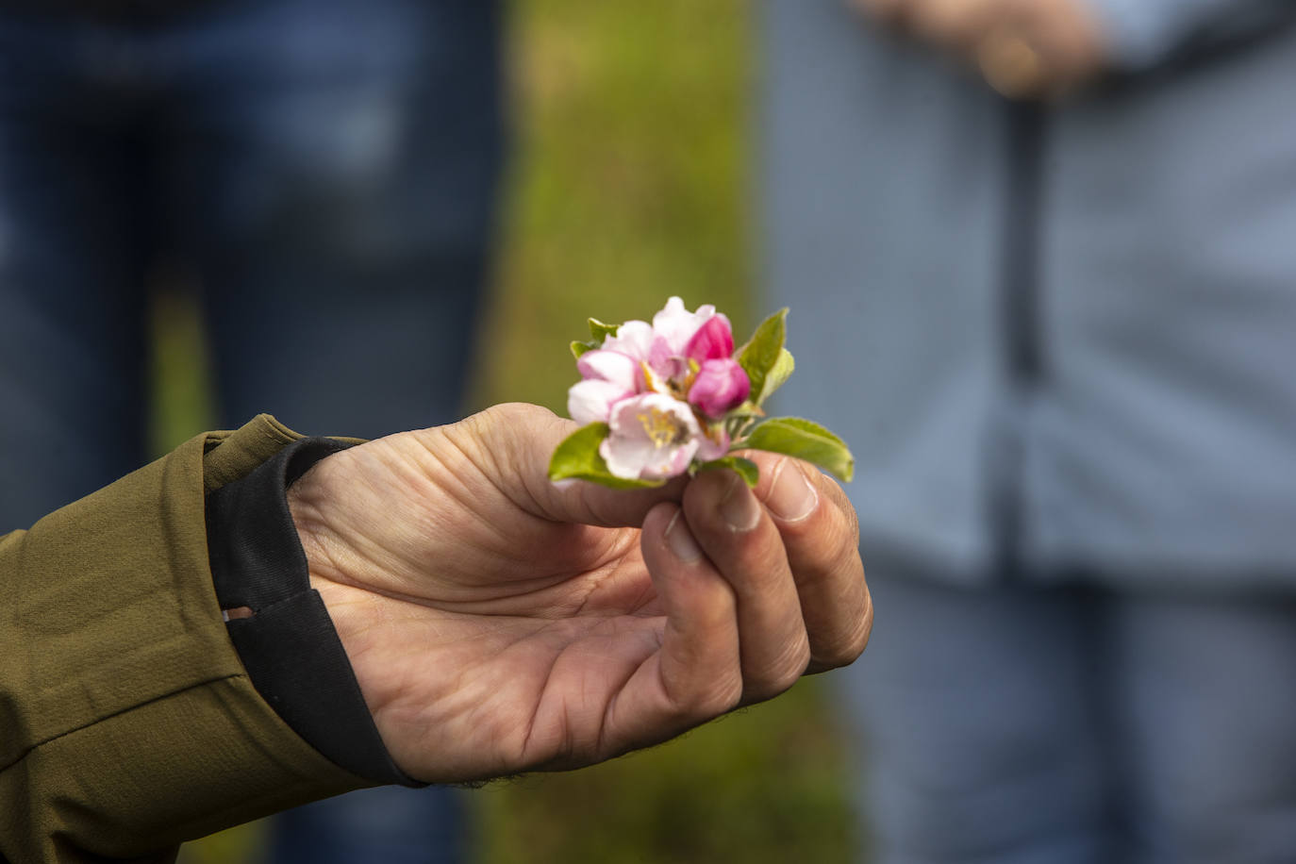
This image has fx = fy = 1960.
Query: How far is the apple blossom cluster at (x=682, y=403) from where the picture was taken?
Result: 42.6 cm.
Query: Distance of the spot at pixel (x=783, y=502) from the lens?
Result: 46.2 cm.
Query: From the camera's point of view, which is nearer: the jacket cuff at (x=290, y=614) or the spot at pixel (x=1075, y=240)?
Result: The jacket cuff at (x=290, y=614).
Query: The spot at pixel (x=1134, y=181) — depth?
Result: 62.5 cm.
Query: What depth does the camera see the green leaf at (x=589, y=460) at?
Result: 42.3 cm.
